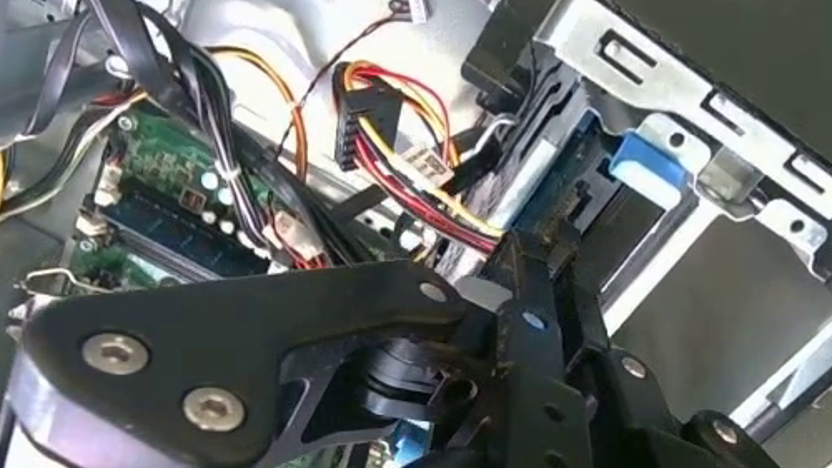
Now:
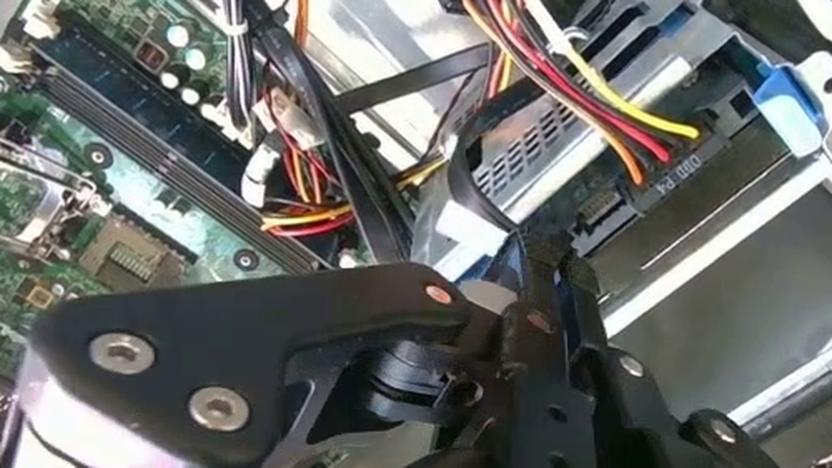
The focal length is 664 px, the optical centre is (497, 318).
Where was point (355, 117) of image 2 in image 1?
[367, 217]
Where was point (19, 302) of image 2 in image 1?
hidden
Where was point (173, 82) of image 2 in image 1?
[212, 218]
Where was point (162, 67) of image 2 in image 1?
[202, 208]
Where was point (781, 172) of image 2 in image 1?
[668, 222]
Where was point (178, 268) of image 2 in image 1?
hidden
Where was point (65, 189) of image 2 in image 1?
hidden
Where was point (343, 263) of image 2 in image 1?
hidden
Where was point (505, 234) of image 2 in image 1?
hidden
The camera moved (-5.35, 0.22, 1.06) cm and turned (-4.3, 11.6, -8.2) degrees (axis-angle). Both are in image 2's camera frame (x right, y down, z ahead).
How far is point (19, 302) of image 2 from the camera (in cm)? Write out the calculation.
Same point in image 1: hidden, so can't triangulate
Estimated depth ≈ 32.6 cm
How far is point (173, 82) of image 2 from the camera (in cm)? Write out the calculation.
Same point in image 1: (212, 218)
Lens distortion: small
Corrected for the turn = (212, 218) rotated by (4.3, -11.6, 8.2) degrees = (53, 95)
Shift in x = 53 − 173 = -120 px
Pixels from centre = 53 − 497 = -444 px
Depth = (focal length × move right − pixels from centre × move ahead) / shift = (664 × (-5.35) − (-444) × 1.06) / (-120) = (-3552.4 − (-470.64)) / (-120) = -3081.76 / (-120) = 25.7 cm
